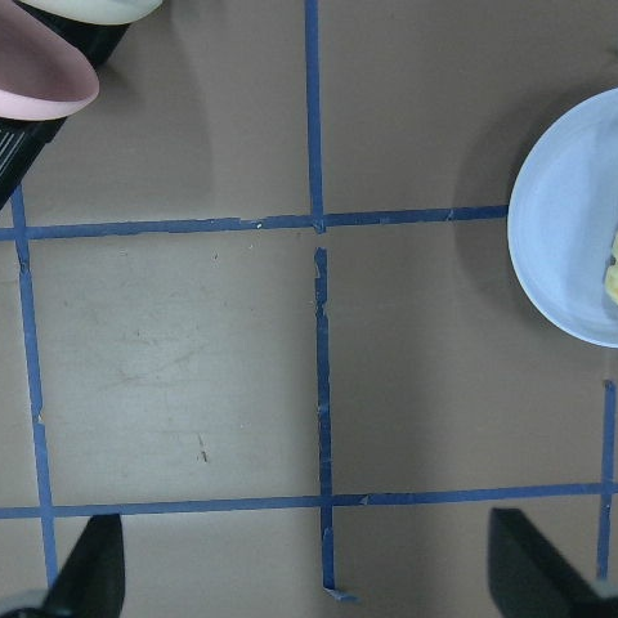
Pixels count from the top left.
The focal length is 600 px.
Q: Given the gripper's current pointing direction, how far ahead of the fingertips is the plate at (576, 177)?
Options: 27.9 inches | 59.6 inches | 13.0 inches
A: 13.0 inches
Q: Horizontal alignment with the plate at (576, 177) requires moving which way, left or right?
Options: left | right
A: right
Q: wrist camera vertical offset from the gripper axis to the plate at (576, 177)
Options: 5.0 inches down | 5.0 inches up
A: 5.0 inches up
